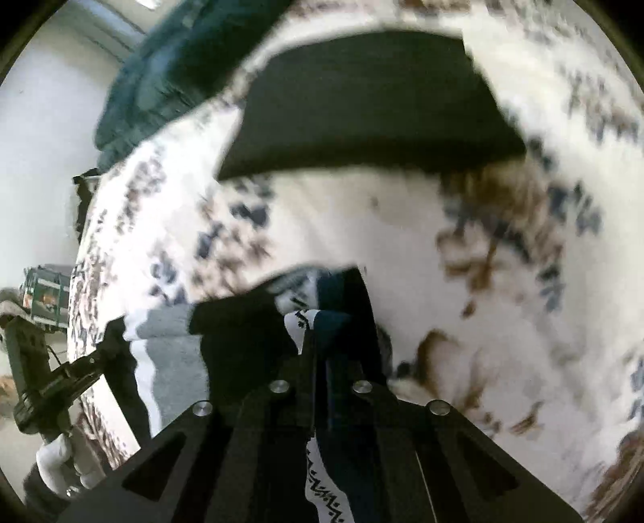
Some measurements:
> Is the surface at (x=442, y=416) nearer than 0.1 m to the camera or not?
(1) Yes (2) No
1
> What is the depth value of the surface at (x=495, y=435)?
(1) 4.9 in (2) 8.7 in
1
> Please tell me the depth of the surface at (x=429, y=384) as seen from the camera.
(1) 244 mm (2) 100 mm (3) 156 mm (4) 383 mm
3
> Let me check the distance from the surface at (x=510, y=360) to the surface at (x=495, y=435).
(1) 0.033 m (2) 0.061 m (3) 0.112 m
2
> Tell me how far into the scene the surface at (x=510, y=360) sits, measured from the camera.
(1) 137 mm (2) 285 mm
1
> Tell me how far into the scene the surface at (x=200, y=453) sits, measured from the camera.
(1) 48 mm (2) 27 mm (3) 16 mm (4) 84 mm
1
